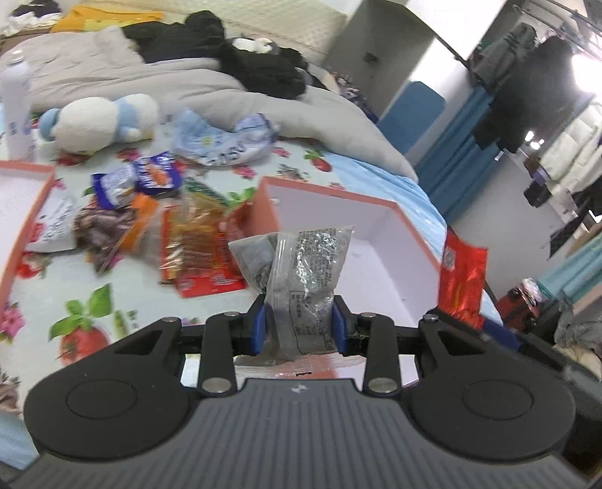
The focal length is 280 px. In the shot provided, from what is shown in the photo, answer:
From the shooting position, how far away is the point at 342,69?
190.4cm

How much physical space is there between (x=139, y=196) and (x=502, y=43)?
178.1 cm

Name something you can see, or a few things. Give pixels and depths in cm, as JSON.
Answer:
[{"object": "crinkly silver foil packet", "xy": [304, 278], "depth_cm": 13.7}, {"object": "floral sheet", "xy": [93, 301], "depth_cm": 27.8}]

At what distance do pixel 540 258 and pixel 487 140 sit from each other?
1.112m

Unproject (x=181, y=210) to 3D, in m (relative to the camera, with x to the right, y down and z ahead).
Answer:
(-0.182, -0.039, 0.401)

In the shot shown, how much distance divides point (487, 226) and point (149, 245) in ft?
7.970

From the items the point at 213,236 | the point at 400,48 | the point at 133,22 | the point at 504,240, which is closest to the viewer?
the point at 213,236

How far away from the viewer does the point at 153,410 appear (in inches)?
1.80

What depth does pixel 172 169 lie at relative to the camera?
48.3 centimetres

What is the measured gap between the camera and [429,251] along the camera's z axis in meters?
0.487

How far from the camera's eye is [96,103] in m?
0.366

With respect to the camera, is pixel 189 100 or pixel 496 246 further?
pixel 496 246

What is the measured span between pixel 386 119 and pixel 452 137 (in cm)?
78.5

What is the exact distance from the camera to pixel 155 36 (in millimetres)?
732

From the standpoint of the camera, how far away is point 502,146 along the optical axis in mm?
1276

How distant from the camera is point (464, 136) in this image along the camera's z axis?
2022 millimetres

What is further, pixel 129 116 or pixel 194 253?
pixel 129 116

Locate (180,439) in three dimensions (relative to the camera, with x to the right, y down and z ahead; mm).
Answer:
(-23, 39, 40)
